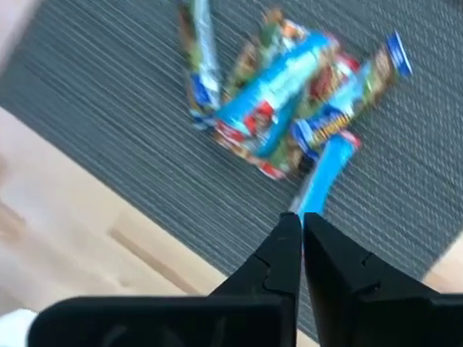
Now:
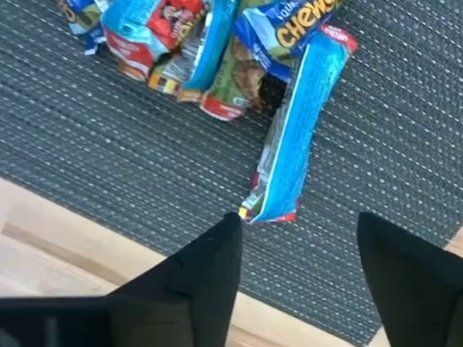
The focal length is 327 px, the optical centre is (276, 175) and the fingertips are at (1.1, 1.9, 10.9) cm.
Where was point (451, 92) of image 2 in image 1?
[420, 179]
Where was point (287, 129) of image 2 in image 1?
[312, 187]
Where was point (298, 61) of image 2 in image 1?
[323, 149]
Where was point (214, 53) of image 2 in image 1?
[274, 138]
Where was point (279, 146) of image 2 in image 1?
[306, 197]
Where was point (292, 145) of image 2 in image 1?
[314, 198]
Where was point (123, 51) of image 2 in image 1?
[225, 132]
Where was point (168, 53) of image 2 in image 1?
[250, 136]
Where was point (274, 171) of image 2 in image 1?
[300, 212]
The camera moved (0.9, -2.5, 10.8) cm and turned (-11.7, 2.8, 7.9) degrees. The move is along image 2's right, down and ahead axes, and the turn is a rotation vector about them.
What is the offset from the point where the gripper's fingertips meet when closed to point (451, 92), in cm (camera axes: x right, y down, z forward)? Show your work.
Same point in image 1: (420, 179)
Lens distortion: small
Without the rotation = (420, 179) rotated by (11.7, -2.8, -7.9) degrees = (399, 93)
Shift in x = 399 - 451 = -52 px
Pixels from centre = 399 - 276 = 123 px
Depth = (focal length × move right - pixels from centre × move ahead) / shift = (327 × 0.9 - 123 × 10.8) / (-52) = (294.3 - 1328.4) / (-52) = -1034.1 / (-52) = 19.9 cm
Right of the camera ≈ 10.8 cm
Down from the camera ≈ -5.1 cm
Offset = (right, down, depth) - fingertips = (10.8, -5.1, 19.9) - (1.1, 1.9, 10.9) = (9.7, -7.0, 9.0) cm
If I closed now, would that point be between the fingertips? no
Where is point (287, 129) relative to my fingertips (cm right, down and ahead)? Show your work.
Same point in image 1: (312, 187)
Lens distortion: small, but the parallax is too slight for a reliable depth
Depth ≈ 17.6 cm
Right of the camera = (x - centre x) × depth / focal length = (287 - 276) × 17.6 / 327 = 0.6 cm
Down from the camera = (y - centre y) × depth / focal length = (129 - 175) × 17.6 / 327 = -2.5 cm
Offset = (right, down, depth) - fingertips = (0.6, -2.5, 17.6) - (1.1, 1.9, 10.9) = (-0.5, -4.4, 6.7) cm
If I closed now, would that point be between the fingertips? no
